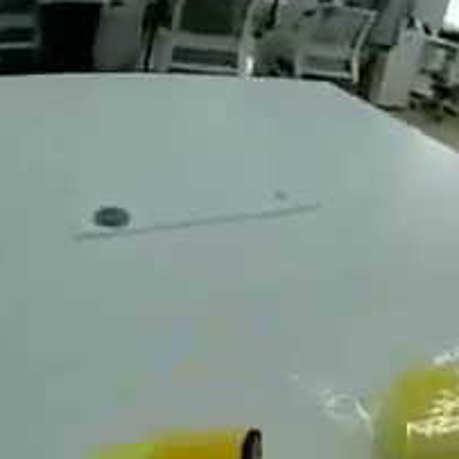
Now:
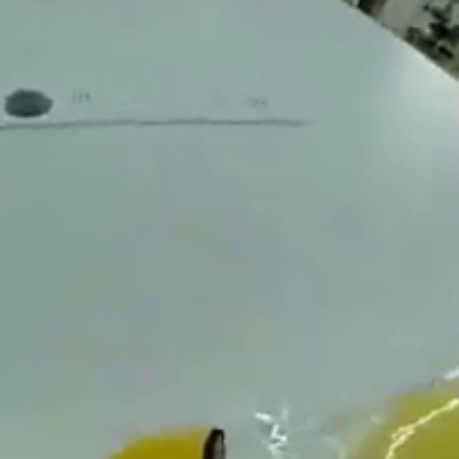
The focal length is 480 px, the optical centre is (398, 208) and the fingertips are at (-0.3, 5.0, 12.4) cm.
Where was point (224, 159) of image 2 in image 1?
[267, 242]
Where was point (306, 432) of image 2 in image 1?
[346, 401]
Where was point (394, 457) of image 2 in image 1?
[401, 407]
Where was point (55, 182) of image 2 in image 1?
[146, 271]
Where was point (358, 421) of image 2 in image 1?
[377, 399]
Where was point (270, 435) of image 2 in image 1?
[321, 405]
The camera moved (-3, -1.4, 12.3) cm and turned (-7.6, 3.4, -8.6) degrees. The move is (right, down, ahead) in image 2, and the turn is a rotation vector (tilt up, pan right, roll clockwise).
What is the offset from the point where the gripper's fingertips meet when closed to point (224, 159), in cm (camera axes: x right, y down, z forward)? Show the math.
In image 1: (267, 242)
Lens distortion: too large to triangulate
Depth by eye ≈ 33.8 cm
Right of the camera ≈ -12.9 cm
Down from the camera ≈ -3.7 cm
From the fingertips = (right, down, depth) - fingertips = (-12.9, -3.7, 33.8) - (-0.3, 5.0, 12.4) = (-12.6, -8.7, 21.4) cm
Is that point where the fingertips would close? no
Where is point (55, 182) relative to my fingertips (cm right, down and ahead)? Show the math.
In image 1: (146, 271)
Lens distortion: too large to triangulate
Depth by eye ≈ 23.7 cm
Right of the camera ≈ -20.9 cm
Down from the camera ≈ -1.6 cm
From the fingertips = (right, down, depth) - fingertips = (-20.9, -1.6, 23.7) - (-0.3, 5.0, 12.4) = (-20.6, -6.6, 11.3) cm
Is that point where the fingertips would close? no
